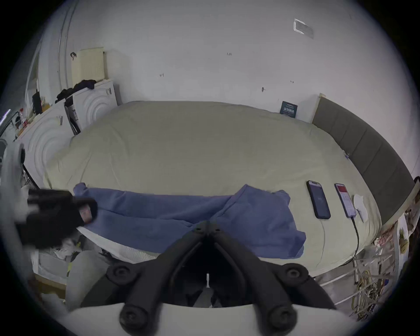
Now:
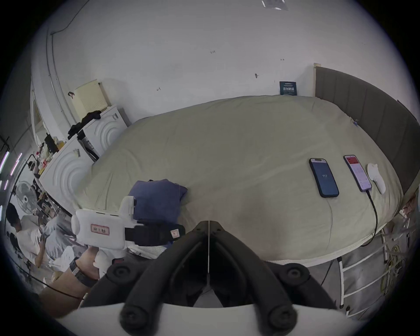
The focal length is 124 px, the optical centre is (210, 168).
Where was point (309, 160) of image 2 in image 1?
[307, 182]
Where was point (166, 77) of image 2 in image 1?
[174, 65]
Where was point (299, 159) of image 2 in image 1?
[298, 179]
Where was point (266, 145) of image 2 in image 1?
[268, 158]
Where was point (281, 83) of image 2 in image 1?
[283, 102]
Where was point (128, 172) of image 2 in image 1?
[111, 154]
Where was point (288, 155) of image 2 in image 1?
[289, 173]
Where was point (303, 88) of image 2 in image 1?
[302, 113]
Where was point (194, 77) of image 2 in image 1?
[202, 73]
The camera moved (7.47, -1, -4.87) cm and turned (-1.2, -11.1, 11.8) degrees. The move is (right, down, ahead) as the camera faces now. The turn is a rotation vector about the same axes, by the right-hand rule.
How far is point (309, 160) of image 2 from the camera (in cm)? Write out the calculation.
Same point in image 1: (307, 182)
Lens distortion: too large to triangulate
Estimated depth ≈ 33.2 cm
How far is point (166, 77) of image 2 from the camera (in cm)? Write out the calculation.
Same point in image 1: (174, 65)
Lens distortion: too large to triangulate
Estimated depth ≈ 96.8 cm
